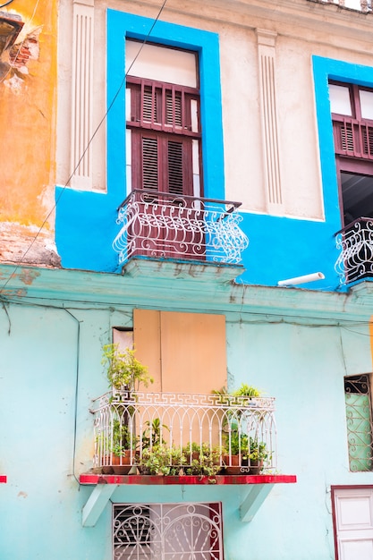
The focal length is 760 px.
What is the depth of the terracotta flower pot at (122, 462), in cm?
797.3
